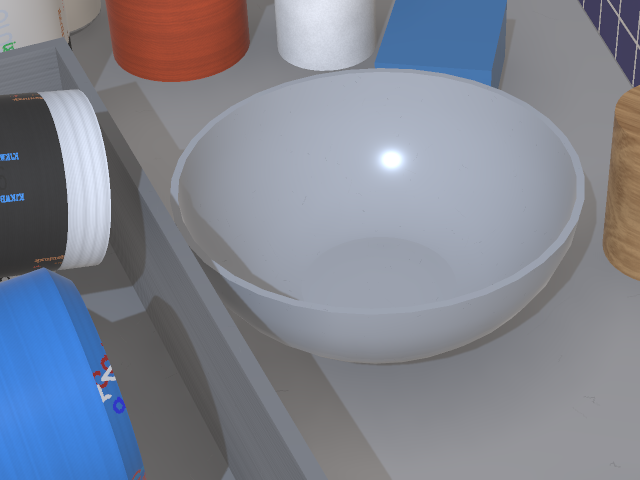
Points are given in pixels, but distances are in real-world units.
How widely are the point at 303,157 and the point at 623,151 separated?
0.448 ft

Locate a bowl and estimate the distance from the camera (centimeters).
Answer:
(378, 211), 63.8 centimeters

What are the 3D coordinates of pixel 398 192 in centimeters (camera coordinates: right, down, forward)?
(3.3, -2.0, 63.9)

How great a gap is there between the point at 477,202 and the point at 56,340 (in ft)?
0.832

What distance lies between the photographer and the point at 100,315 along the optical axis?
600mm

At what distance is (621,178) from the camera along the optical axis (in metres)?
0.587

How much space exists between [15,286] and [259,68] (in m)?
0.331

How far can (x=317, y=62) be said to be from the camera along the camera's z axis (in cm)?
73.9

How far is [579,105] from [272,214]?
6.76 inches

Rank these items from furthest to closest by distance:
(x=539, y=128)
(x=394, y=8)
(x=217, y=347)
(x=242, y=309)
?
(x=394, y=8) > (x=539, y=128) > (x=242, y=309) > (x=217, y=347)

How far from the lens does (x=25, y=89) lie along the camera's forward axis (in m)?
0.631

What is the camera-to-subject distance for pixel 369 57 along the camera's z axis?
749mm

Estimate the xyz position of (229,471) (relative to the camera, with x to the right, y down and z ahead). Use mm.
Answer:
(-32, 82, 531)

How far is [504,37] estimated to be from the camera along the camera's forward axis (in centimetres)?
73.0

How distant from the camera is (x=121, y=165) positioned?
1.838 feet

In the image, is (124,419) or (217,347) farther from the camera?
(217,347)

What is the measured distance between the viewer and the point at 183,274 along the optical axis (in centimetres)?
51.0

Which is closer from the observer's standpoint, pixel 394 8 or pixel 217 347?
pixel 217 347
